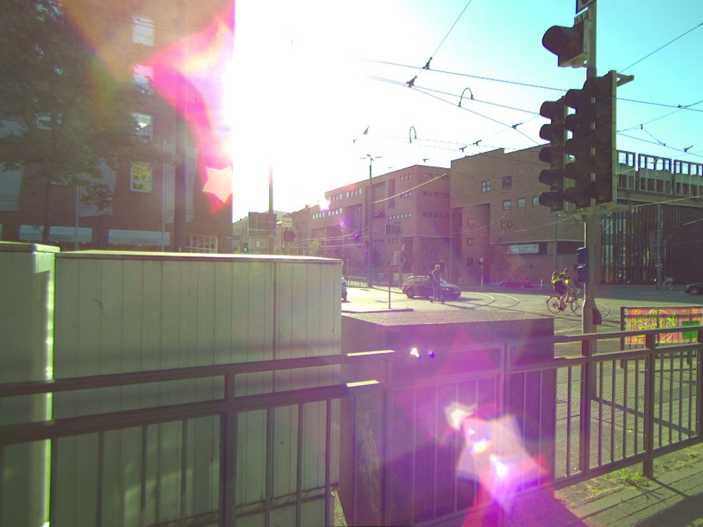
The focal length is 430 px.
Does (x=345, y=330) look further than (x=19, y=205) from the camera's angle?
No

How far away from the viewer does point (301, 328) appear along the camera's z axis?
11543mm

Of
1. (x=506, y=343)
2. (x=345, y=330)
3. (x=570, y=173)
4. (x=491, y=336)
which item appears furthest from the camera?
(x=345, y=330)

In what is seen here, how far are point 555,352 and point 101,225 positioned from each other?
24.8 metres

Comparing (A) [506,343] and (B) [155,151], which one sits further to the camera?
(B) [155,151]

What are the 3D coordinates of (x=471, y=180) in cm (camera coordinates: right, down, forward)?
(2044, -1352, 7278)

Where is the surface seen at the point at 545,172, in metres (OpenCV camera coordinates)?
(2.33, -1.04, 5.06)

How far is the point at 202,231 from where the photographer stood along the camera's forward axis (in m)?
28.7

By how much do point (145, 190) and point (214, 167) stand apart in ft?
13.6

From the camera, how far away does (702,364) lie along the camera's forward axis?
6743 mm

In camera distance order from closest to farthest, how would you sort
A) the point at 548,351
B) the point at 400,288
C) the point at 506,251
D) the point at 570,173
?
the point at 570,173 < the point at 548,351 < the point at 400,288 < the point at 506,251

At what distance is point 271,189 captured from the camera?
33.0m

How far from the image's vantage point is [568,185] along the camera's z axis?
4.84 meters

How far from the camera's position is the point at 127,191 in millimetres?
25698

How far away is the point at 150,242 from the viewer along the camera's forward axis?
2635cm

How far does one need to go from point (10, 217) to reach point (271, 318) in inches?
722

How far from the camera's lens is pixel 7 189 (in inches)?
757

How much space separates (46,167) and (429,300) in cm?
1735

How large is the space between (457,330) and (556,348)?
2.93 meters

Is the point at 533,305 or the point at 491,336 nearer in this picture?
the point at 491,336

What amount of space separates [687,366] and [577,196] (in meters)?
4.22

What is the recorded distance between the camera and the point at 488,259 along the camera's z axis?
209 feet

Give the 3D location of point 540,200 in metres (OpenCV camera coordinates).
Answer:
(2.37, -0.76, 5.30)
